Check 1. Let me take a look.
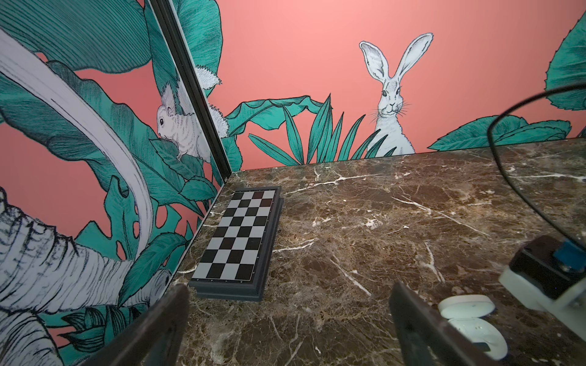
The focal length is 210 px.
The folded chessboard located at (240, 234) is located 34.4 cm from the end effector's fingertips.
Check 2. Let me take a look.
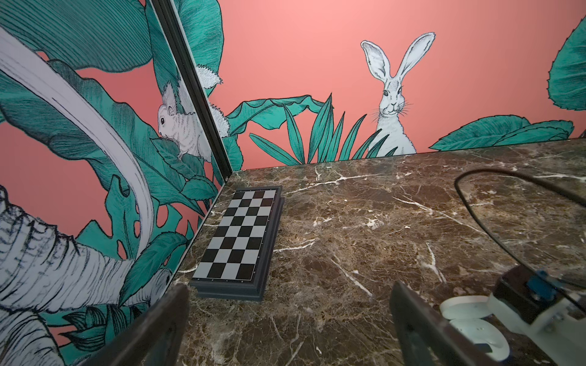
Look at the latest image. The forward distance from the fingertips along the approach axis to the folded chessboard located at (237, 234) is 26.7 cm.
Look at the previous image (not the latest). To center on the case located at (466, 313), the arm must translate right.
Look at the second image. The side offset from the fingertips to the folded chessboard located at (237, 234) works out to 9.7 cm left.
